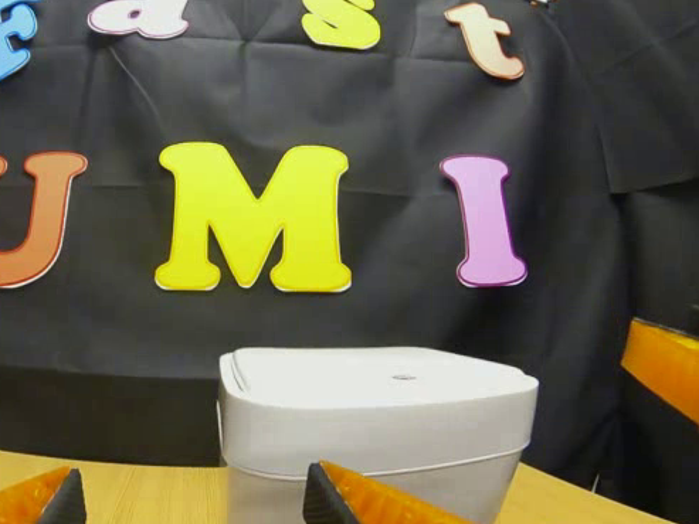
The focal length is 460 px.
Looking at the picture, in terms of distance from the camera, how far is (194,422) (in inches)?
25.58

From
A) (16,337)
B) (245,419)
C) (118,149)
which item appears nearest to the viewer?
(245,419)

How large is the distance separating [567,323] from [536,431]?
10.22 inches

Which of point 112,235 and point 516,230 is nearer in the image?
point 112,235

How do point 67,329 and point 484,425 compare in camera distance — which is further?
point 67,329

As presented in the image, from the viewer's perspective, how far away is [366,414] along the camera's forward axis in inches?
8.24

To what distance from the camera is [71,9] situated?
0.704 m

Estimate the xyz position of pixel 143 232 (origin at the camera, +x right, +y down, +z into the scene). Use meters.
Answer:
(-0.335, -0.058, 0.690)

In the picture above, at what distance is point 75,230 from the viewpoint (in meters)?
0.650

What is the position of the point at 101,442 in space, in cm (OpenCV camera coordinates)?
(-37.9, 33.6, 59.3)

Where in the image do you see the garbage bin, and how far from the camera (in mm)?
[376,463], 210 mm

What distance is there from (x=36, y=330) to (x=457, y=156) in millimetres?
859

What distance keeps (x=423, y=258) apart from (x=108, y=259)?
552mm

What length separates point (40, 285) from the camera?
0.607 m

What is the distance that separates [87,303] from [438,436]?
621mm

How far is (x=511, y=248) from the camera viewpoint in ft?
2.909

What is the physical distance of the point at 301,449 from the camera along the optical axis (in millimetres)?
199

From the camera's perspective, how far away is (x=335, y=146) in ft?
2.689
